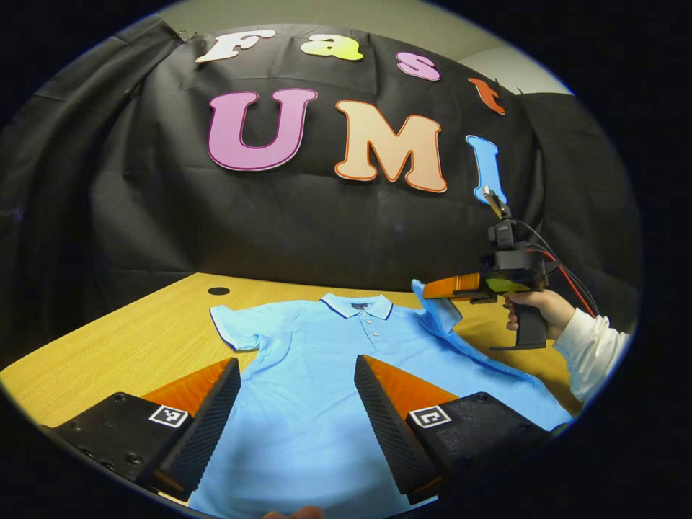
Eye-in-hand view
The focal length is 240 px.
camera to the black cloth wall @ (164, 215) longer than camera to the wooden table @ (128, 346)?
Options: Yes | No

Yes

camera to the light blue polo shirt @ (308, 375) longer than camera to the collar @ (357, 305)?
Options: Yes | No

No

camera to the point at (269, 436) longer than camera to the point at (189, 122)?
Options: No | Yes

No

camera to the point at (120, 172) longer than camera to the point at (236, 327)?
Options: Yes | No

Yes

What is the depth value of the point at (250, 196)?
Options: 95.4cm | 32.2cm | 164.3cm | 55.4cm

55.4cm

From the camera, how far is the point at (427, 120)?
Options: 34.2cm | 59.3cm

59.3cm

